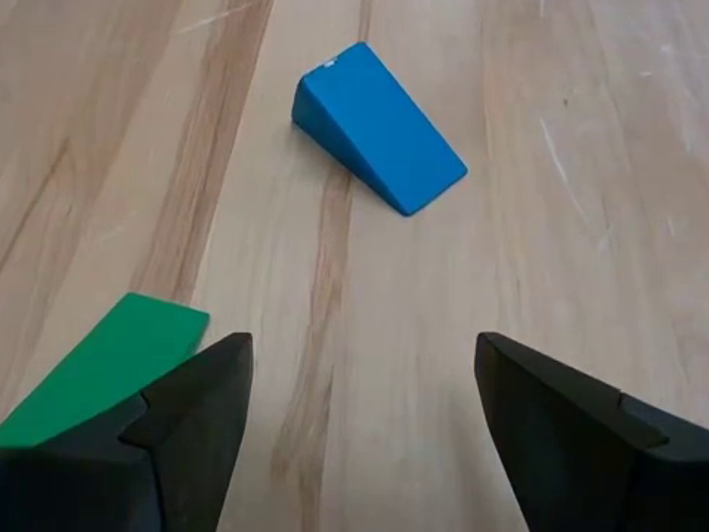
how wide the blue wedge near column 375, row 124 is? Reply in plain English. About 1.2 inches, judging by the image.
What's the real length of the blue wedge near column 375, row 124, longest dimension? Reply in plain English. It measures roughly 2.3 inches.
